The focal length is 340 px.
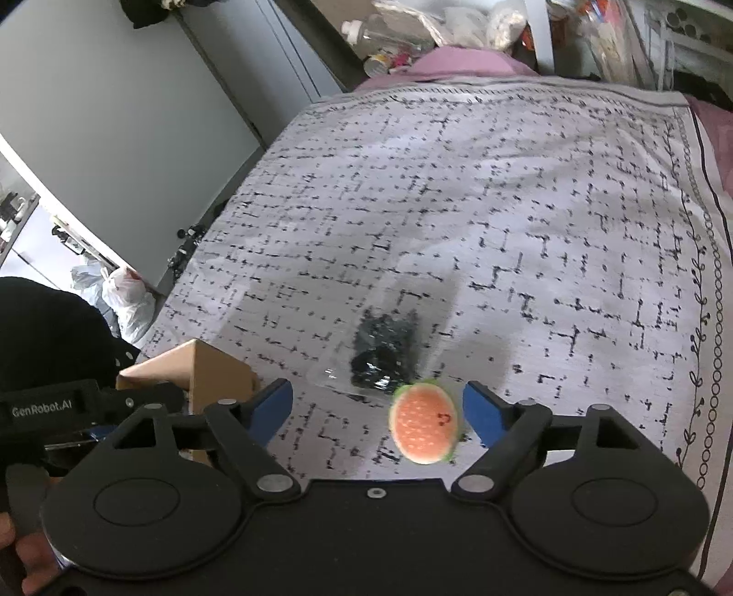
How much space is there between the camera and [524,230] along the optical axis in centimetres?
30.4

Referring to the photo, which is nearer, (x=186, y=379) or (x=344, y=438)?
(x=344, y=438)

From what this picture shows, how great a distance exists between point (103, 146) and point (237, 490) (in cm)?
148.9

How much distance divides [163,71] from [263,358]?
1483 millimetres

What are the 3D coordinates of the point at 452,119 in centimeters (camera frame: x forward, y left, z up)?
(45.3, -11.5, 27.5)

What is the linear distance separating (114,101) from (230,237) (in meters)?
1.132

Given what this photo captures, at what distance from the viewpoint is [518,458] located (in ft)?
0.208

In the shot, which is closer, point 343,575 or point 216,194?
point 343,575

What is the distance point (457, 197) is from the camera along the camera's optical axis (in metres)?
0.365

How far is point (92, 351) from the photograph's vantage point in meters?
0.803

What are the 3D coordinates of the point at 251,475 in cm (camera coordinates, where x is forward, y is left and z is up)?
(5.7, 2.4, -3.3)

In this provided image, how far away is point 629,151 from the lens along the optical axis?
0.305 m

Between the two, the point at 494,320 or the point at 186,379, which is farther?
the point at 186,379

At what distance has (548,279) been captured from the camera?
271 mm

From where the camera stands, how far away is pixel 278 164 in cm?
55.3

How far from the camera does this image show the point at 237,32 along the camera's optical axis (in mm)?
1007

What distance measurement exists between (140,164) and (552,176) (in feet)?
4.795
